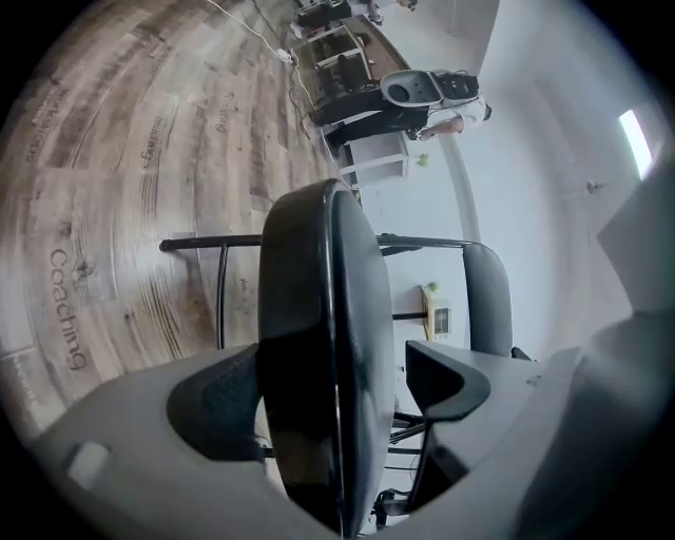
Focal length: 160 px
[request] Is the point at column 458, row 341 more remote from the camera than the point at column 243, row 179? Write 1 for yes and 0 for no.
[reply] 1
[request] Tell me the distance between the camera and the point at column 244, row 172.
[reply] around 47.6 cm
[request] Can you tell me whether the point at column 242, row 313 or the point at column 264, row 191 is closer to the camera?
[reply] the point at column 242, row 313
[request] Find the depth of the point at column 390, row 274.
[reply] around 209.9 cm
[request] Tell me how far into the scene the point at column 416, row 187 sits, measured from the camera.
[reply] around 184.1 cm
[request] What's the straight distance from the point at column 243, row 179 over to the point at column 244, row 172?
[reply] around 3.4 cm
